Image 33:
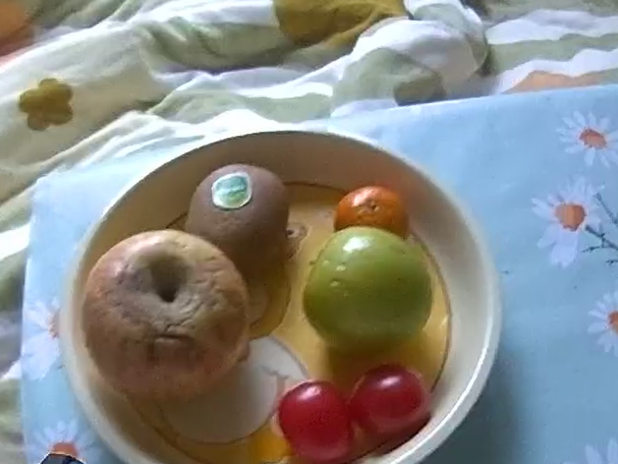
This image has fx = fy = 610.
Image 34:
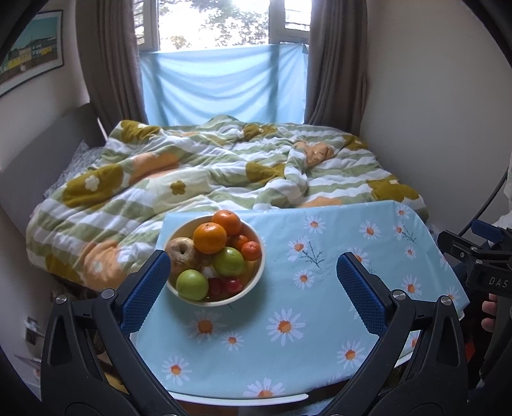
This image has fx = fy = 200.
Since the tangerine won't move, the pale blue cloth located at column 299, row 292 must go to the left in the image to meet it.
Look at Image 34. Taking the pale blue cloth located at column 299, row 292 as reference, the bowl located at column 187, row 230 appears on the left side in the photo.
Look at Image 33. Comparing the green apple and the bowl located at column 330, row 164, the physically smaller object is the green apple.
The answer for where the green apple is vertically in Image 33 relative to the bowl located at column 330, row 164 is down.
